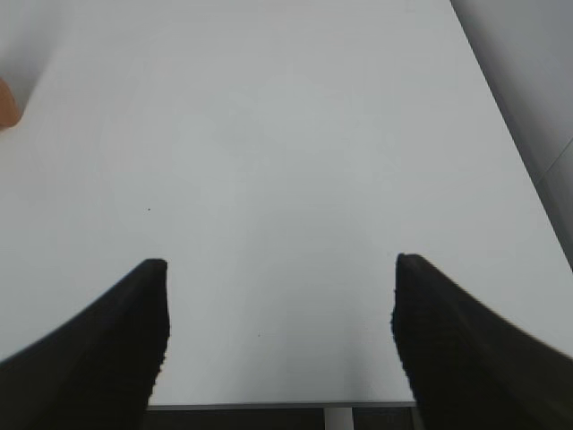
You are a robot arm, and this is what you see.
Operator: Tell me the along-axis distance from the gripper's tips to the bottle at (7, 102). (in cm) Roughly is fine. Return JSON.
Robot: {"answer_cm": 35}
Operator: gripper to the bottle at (7, 102): go left or go right? Return JSON.
Robot: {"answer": "left"}
